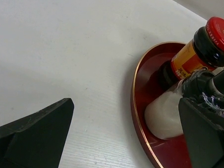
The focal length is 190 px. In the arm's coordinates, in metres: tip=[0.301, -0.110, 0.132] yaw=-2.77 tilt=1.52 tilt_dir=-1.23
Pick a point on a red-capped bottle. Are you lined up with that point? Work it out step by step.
Red-capped bottle: at (221, 36)
Where the gripper would land if lowered straight down: (80, 145)
Error right in the image ≈ 0.126 m
Error up in the image ≈ 0.118 m
Image right, in the arm's axes = (cos(yaw), sin(yaw)) = (cos(-2.77), sin(-2.77)) = (-0.932, -0.363)
Image up, in the arm's axes = (-sin(yaw), cos(yaw)) = (0.363, -0.932)
Move = error right × image right + error up × image up = 0.126 × (-0.932, -0.363) + 0.118 × (0.363, -0.932) = (-0.075, -0.156) m
Target = tip + move = (0.301, -0.110) + (-0.075, -0.156) = (0.226, -0.266) m
Distance to move = √((-0.075)² + (-0.156)²) = 0.173 m
Lined up (within 0.02 m)? 0.173 ≥ 0.02, so no
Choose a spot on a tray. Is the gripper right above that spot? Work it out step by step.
Tray: at (142, 103)
Where the gripper would land if lowered straight down: (80, 145)
Error right in the image ≈ 0.085 m
Error up in the image ≈ 0.076 m
Image right, in the arm's axes = (cos(yaw), sin(yaw)) = (cos(-2.77), sin(-2.77)) = (-0.932, -0.363)
Image up, in the arm's axes = (-sin(yaw), cos(yaw)) = (0.363, -0.932)
Move = error right × image right + error up × image up = 0.085 × (-0.932, -0.363) + 0.076 × (0.363, -0.932) = (-0.052, -0.102) m
Target = tip + move = (0.301, -0.110) + (-0.052, -0.102) = (0.249, -0.212) m
Distance to move = √((-0.052)² + (-0.102)²) = 0.114 m
Lined up (within 0.02 m)? 0.114 ≥ 0.02, so no
